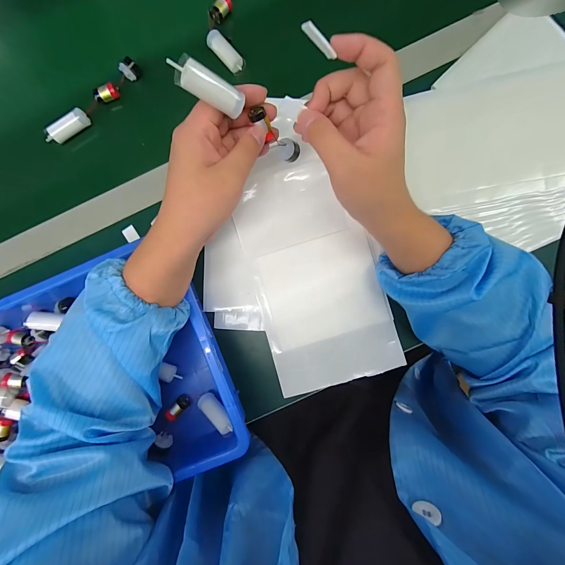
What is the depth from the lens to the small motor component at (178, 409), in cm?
33.6
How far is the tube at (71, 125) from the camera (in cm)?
36.3
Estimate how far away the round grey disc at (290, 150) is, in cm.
29.8
